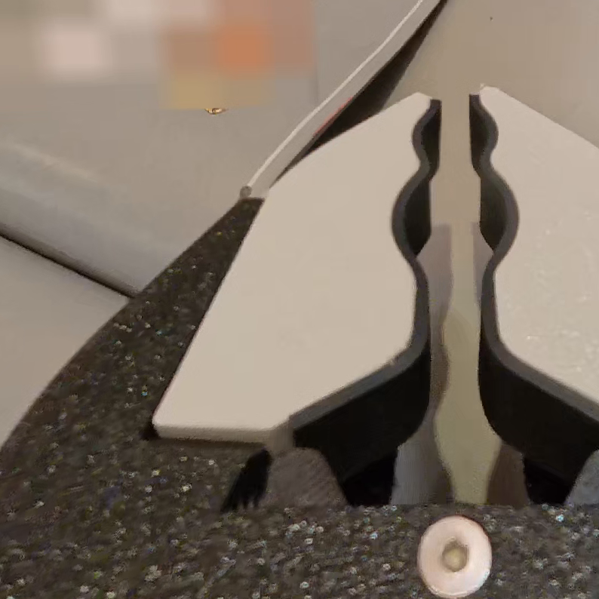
In camera coordinates, point (490, 170) has a depth of 0.094 metres.
In camera coordinates, point (106, 237) has a depth of 0.192 metres.
In camera coordinates, point (459, 284) has a depth of 0.169 metres.
In camera coordinates, point (356, 28) has a depth of 0.200 metres.
In camera coordinates, point (576, 90) has a depth of 0.171 metres.
